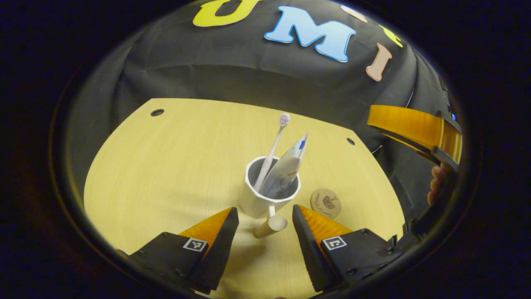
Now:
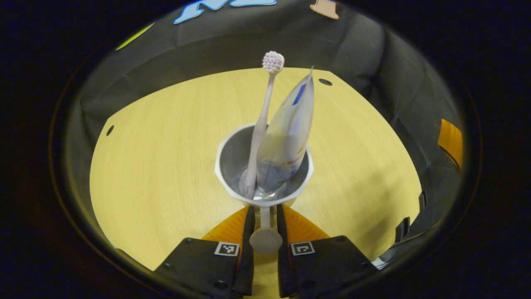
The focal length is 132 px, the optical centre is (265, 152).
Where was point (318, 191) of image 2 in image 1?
[349, 207]
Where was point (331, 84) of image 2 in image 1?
[353, 143]
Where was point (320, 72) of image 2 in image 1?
[347, 131]
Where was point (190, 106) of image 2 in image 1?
[268, 134]
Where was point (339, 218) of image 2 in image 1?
[358, 224]
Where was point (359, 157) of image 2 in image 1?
[367, 193]
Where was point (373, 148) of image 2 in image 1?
[374, 190]
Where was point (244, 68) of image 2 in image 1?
[299, 114]
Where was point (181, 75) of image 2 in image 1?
[250, 98]
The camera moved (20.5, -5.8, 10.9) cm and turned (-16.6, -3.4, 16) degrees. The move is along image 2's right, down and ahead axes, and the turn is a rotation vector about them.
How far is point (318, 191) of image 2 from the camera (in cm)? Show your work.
In image 1: (349, 207)
Lens distortion: too large to triangulate
Depth ≈ 20.6 cm
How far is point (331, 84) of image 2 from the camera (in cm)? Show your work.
In image 1: (353, 143)
Lens distortion: too large to triangulate
Depth ≈ 41.6 cm
